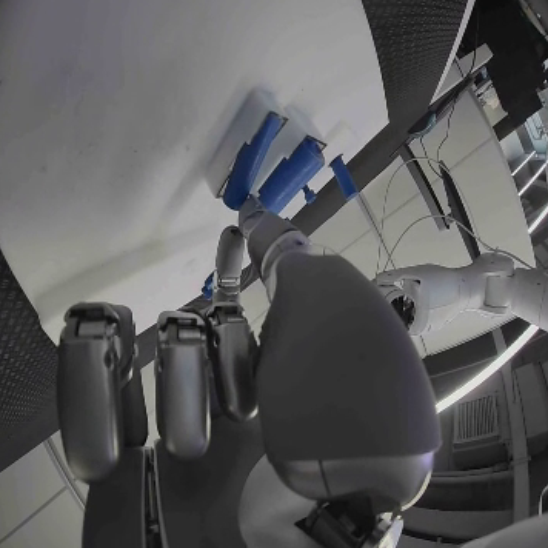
The image puts pixel x=139, y=223 at a depth of one hundred seven millimetres.
The image puts pixel x=388, y=285 at a depth of three hundred seventy-three millimetres.
The image puts pixel x=248, y=85 at a depth of eighty-four millimetres.
The image puts pixel x=128, y=199 at a depth of eighty-six millimetres.
The image puts pixel x=276, y=123 at a depth of ninety-seven millimetres.
The image puts pixel x=77, y=282 at a depth of ninety-two millimetres.
Along the camera's viewing axis, pixel x=356, y=82 is one hundred thirty-three millimetres out.
